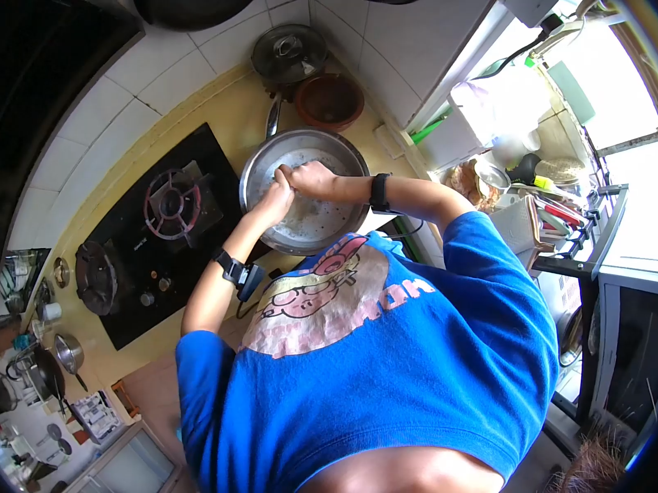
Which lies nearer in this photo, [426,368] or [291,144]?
[426,368]

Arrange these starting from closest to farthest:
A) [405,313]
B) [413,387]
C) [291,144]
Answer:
1. [413,387]
2. [405,313]
3. [291,144]

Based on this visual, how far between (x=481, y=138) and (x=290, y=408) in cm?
45.8

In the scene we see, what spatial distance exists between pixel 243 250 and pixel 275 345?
21.6 cm

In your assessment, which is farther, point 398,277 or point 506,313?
point 398,277

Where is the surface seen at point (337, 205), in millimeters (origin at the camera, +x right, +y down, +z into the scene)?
(21, -95, 578)

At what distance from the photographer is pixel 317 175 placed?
48.1 cm

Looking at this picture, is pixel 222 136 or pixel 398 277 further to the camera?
pixel 222 136

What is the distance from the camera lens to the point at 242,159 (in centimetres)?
60.3

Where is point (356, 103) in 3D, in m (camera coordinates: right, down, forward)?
(0.068, -0.334, 0.523)

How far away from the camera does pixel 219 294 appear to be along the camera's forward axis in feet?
1.160

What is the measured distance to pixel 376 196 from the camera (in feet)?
1.392

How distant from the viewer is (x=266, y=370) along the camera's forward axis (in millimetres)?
213

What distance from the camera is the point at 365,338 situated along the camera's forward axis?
0.683ft

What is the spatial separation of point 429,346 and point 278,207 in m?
0.362

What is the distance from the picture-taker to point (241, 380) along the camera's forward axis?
211mm

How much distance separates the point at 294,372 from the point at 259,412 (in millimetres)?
49

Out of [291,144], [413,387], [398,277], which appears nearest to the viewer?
[413,387]

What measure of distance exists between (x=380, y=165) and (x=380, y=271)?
0.426m

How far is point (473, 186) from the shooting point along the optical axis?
0.668 metres

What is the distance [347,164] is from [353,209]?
0.355 feet

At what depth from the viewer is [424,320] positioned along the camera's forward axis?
0.199 m

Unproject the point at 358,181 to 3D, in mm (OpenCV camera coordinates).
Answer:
(56, -120, 455)
